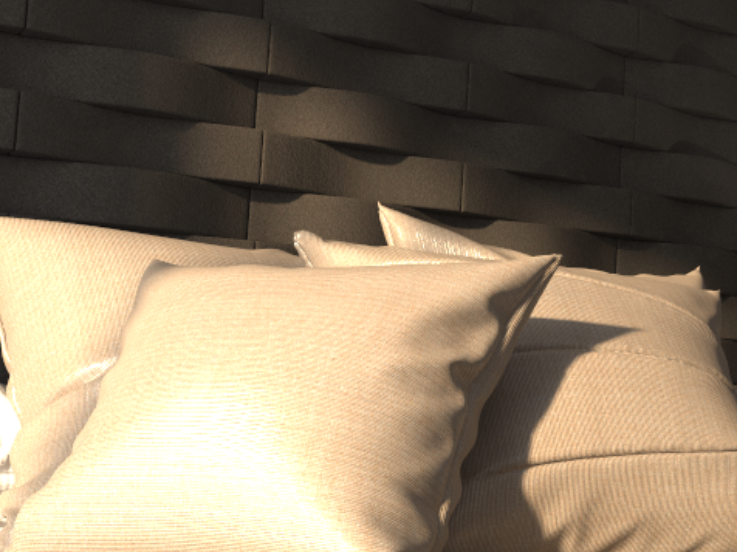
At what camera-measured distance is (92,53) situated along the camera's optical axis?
2.42 metres

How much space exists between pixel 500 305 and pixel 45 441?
0.56 m

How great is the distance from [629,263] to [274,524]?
5.57 feet

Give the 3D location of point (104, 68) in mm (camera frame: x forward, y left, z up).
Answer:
(2417, 427, 346)

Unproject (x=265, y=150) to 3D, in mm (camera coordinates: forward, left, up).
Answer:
(2509, 175, 222)

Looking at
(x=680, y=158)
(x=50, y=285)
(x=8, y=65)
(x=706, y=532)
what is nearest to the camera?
(x=706, y=532)

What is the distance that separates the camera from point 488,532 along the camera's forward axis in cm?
148

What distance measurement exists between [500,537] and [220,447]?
331 millimetres

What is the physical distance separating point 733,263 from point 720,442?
4.72 ft

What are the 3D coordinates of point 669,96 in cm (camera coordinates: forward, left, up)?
(291, -65, 39)

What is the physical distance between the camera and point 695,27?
2977 millimetres

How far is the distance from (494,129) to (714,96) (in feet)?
1.82

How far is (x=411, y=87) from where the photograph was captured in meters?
2.66

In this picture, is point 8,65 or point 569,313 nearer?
point 569,313

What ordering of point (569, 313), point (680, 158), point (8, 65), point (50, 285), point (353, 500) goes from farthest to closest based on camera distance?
point (680, 158) > point (8, 65) > point (50, 285) > point (569, 313) > point (353, 500)

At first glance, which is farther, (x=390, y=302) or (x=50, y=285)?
(x=50, y=285)

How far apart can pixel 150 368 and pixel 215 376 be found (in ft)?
0.29

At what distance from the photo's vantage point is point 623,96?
2.84 meters

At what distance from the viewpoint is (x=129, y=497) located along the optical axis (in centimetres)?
138

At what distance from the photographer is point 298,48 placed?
256cm

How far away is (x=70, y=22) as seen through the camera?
2.40m

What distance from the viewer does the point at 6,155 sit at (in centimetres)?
238

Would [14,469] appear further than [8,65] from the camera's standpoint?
No
